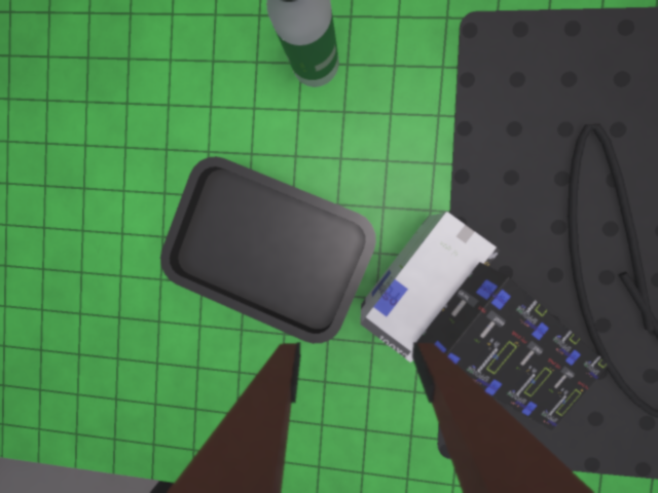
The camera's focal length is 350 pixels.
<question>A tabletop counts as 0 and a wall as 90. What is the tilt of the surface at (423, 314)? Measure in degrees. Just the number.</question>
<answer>0</answer>
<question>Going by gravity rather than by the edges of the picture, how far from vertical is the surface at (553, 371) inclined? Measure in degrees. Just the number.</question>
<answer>61</answer>
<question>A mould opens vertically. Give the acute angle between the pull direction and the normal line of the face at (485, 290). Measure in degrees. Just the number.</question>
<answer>61</answer>
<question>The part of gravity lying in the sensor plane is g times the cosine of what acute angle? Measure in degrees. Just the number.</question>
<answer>84</answer>
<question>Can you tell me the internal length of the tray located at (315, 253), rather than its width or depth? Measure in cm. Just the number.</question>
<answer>16</answer>
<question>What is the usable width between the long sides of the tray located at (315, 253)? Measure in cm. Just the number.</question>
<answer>10</answer>
